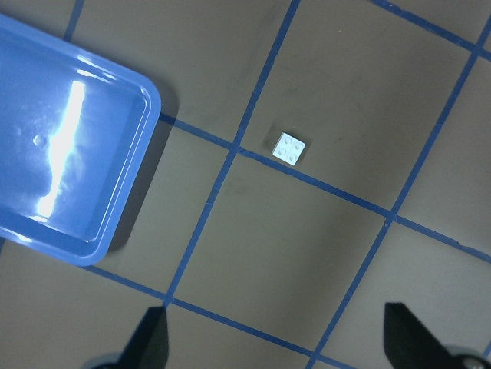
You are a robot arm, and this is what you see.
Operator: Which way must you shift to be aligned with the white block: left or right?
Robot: Right
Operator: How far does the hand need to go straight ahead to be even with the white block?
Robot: 0.305 m
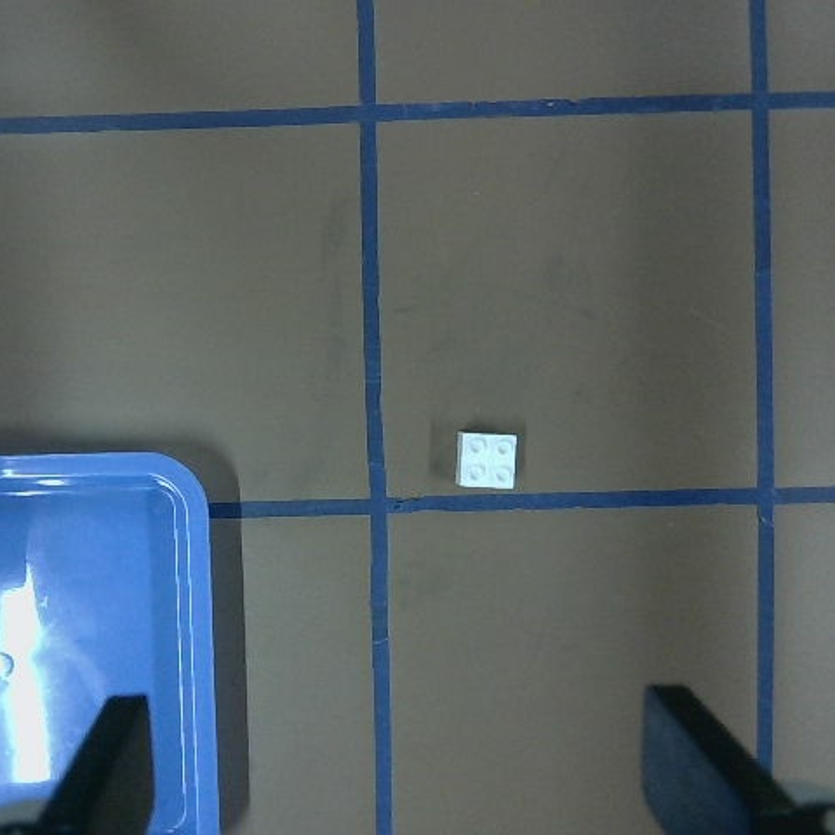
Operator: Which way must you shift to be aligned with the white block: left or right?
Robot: Right
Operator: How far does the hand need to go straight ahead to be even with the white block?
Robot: 0.319 m
